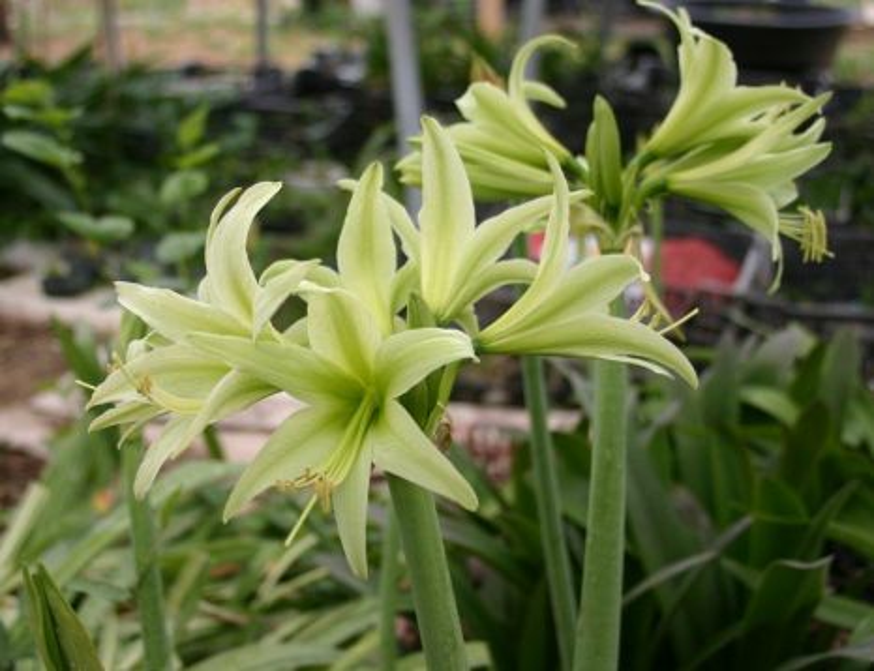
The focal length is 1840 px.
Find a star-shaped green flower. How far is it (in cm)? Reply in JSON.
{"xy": [344, 411], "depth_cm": 67.4}
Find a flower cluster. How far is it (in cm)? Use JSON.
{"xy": [366, 332], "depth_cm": 65.5}
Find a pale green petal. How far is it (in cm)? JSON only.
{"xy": [595, 342], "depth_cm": 67.4}
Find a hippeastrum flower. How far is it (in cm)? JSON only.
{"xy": [175, 358], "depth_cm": 68.8}
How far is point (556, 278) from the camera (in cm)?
67.7
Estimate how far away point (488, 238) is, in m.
0.70
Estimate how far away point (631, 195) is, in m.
0.84
